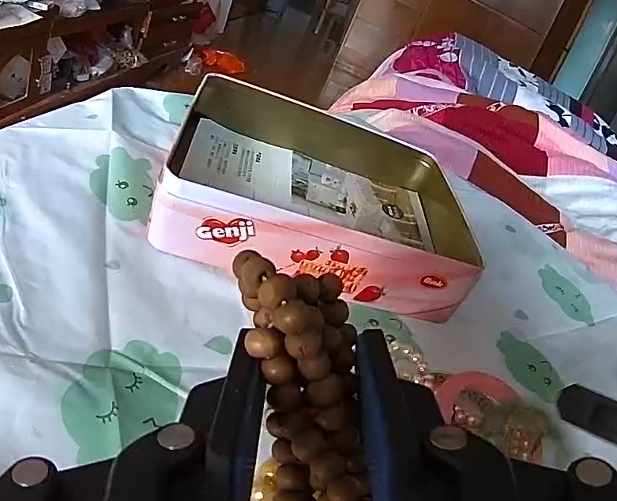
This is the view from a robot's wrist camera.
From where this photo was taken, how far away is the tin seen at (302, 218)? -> 24.5 cm
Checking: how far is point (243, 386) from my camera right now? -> 9.7 cm
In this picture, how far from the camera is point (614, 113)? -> 277.6 cm
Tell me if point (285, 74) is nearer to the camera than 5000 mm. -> Yes
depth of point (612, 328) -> 35.7 cm
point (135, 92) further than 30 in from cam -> No
